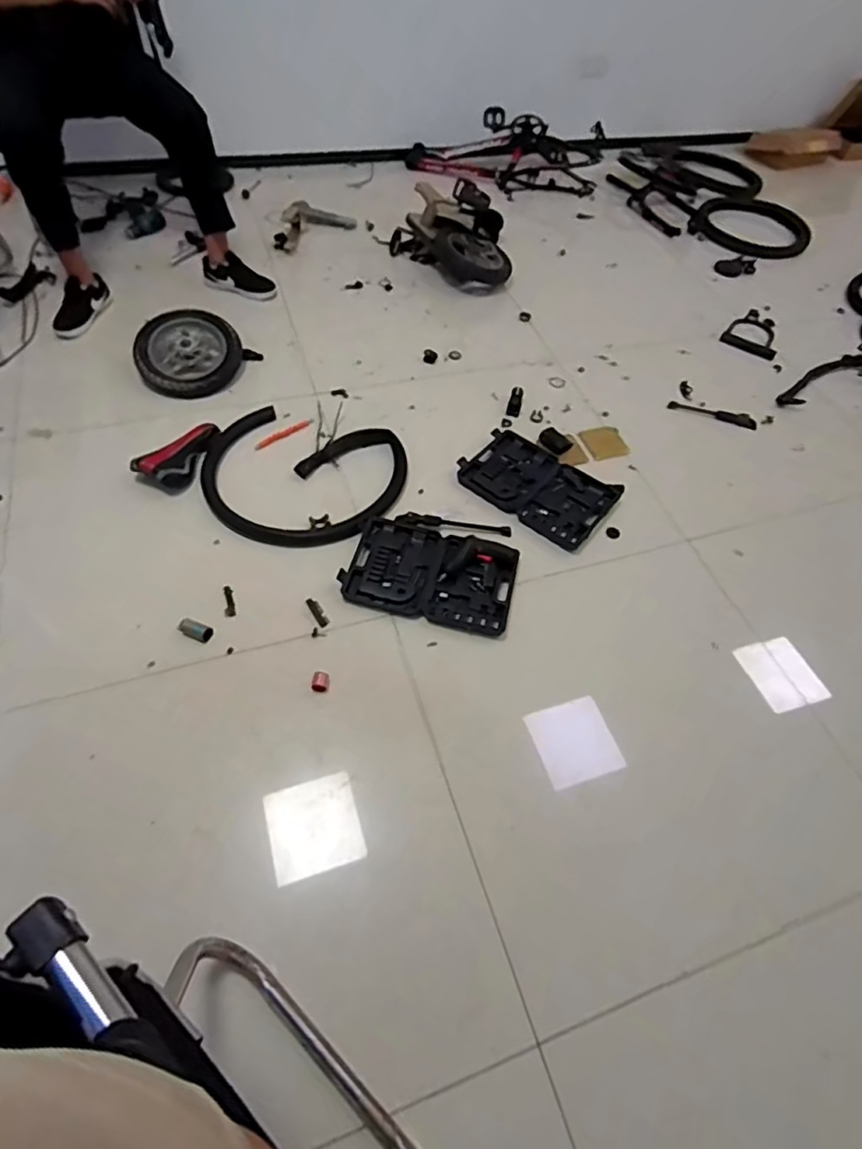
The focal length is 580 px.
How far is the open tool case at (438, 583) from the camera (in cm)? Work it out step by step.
Edge pixels: (337, 574), (508, 615)
Actual span ≈ 41.5 cm
Span in the image = √((508 − 337)² + (615 − 574)²) = 176 px
Depth = focal length × actual span ÷ span in the image = 580 × 41.5 ÷ 176 = 136.8 cm
